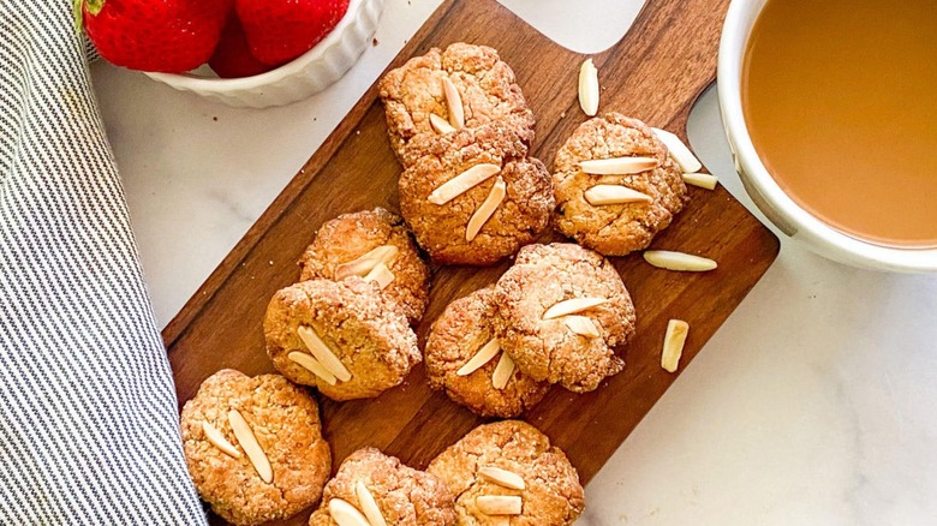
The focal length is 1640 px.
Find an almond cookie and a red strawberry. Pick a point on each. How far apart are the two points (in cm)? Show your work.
Almond cookie: pixel (476, 197), depth ~ 48.9 cm
Red strawberry: pixel (234, 53), depth ~ 50.5 cm
Gap in the image plane ~ 8.7 cm
Depth gap = 50.5 - 48.9 = 1.6 cm
Distance = sqrt(gap in the image plane**2 + depth gap**2) = sqrt(8.7**2 + 1.6**2) = 8.8 cm
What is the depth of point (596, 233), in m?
0.492
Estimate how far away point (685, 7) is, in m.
0.506
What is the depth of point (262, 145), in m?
0.536
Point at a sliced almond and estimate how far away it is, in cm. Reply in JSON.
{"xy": [618, 166], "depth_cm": 48.8}
